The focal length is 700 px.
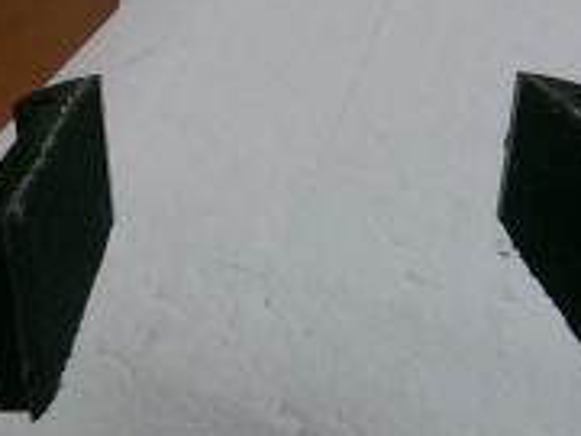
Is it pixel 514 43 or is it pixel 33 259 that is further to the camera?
pixel 514 43

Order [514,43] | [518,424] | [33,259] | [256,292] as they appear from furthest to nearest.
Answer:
[514,43], [256,292], [518,424], [33,259]

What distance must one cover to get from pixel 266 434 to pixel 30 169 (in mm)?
99

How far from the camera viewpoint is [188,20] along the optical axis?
0.261m

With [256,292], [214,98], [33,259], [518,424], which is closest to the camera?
[33,259]

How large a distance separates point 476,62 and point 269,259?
114 mm

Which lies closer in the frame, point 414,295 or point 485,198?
point 414,295

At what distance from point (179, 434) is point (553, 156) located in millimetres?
103

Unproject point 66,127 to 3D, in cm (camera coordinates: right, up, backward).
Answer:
(-2.9, 1.2, -8.9)

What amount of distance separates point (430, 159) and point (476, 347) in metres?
0.064

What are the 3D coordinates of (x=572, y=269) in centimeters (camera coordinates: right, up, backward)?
(3.7, -0.7, -9.5)

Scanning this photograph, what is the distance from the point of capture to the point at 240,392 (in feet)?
0.542

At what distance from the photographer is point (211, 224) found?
19.7cm

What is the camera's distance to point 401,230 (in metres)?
0.198

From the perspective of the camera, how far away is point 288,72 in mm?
243

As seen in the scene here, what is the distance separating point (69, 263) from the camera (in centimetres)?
8.9

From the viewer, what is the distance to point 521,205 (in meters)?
0.107

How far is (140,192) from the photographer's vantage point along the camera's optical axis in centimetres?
20.4

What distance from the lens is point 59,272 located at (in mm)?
86

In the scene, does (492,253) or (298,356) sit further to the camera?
(492,253)

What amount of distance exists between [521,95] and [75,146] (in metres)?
0.064

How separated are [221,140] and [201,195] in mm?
24

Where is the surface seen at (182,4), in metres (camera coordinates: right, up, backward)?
(-0.043, 0.084, -0.269)
